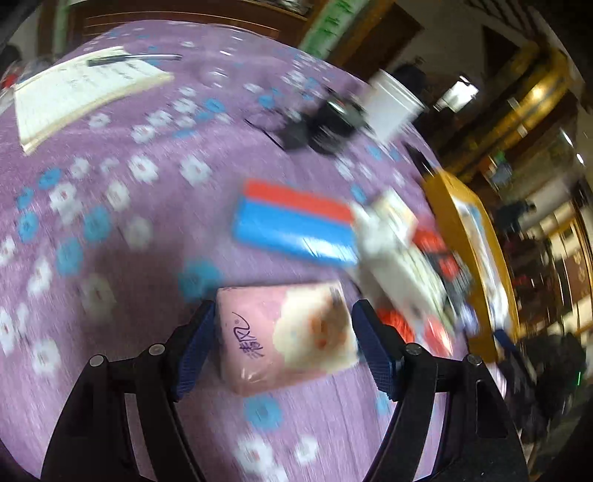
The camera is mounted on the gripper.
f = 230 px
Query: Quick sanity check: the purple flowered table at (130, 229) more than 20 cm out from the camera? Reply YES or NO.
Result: NO.
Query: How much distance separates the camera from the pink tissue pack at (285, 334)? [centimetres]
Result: 10.5 cm.
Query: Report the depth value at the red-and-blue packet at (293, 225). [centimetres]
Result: 13.9 cm.
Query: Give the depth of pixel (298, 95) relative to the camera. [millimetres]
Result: 280 mm.
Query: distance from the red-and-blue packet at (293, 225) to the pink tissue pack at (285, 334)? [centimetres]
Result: 6.4 cm.
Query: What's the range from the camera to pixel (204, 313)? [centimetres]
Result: 9.7 cm.
